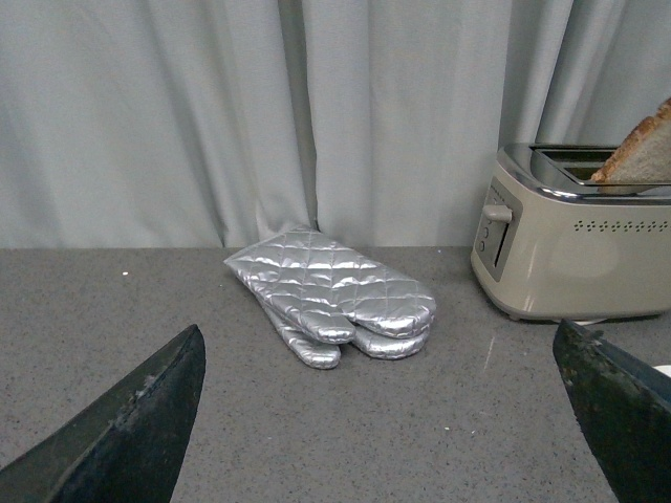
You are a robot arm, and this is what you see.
<question>Exercise: find the lateral displacement from the fingertips to the toaster at column 571, row 246.
Options: 25 cm to the left | 25 cm to the right</question>
<answer>25 cm to the right</answer>
<question>For this image, determine the depth of the toaster at column 571, row 246.
Options: 22 cm | 11 cm | 46 cm | 5 cm</question>
<answer>46 cm</answer>
